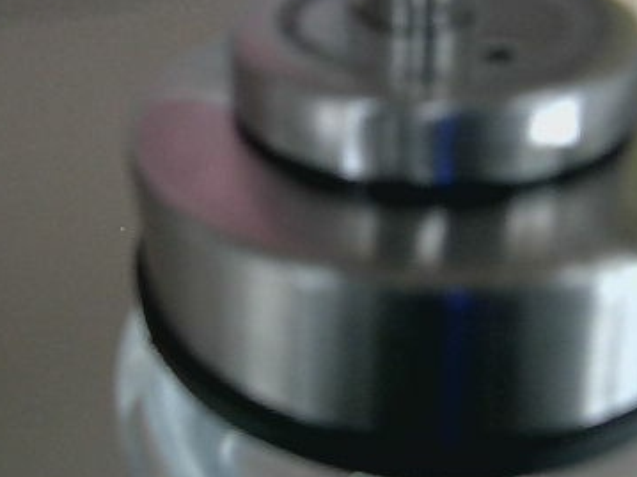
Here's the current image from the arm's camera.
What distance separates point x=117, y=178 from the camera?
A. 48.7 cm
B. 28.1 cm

B

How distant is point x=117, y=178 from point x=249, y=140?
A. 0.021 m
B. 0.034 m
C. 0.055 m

C

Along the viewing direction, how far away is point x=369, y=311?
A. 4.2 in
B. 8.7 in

B

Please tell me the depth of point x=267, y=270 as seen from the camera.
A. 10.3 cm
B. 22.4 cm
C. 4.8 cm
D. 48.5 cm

B

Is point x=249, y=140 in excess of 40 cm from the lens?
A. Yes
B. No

B

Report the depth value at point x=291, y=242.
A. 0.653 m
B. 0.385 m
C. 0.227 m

C

